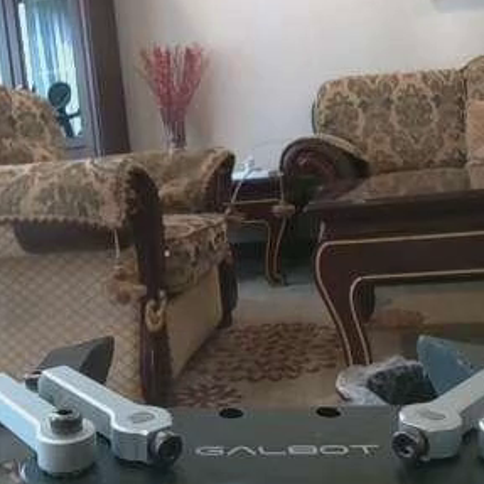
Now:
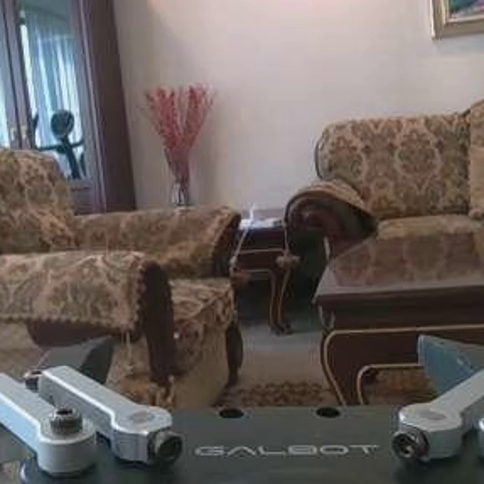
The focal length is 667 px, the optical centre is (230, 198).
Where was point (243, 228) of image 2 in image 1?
[238, 178]
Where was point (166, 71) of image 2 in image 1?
[162, 32]
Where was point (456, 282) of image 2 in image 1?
[449, 189]
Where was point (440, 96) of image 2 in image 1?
[438, 54]
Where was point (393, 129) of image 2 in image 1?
[390, 84]
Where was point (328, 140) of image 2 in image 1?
[324, 96]
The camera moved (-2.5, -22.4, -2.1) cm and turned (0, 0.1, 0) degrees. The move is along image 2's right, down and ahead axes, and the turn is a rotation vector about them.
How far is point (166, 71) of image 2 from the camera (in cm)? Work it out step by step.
In image 1: (162, 32)
Lens distortion: small
Without the rotation = (162, 32) rotated by (0, -0.1, 0) degrees = (161, 32)
Disparity in y = 32 - 71 = -39 px
Pixels from centre = 32 - 198 = -166 px
Depth = (focal length * move down - pixels from centre * move ahead) / disparity = (667 * (-22.4) - (-166) * (-2.1)) / (-39) = (-14940.8 - 348.6) / (-39) = -15289.4 / (-39) = 392.0 cm
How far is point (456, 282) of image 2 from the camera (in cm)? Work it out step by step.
In image 1: (449, 189)
Lens distortion: small
Without the rotation = (449, 189) rotated by (0, -0.1, 0) degrees = (448, 189)
Disparity in y = 189 - 282 = -93 px
Pixels from centre = 189 - 198 = -9 px
Depth = (focal length * move down - pixels from centre * move ahead) / disparity = (667 * (-22.4) - (-9) * (-2.1)) / (-93) = (-14940.8 - 18.9) / (-93) = -14959.7 / (-93) = 160.9 cm
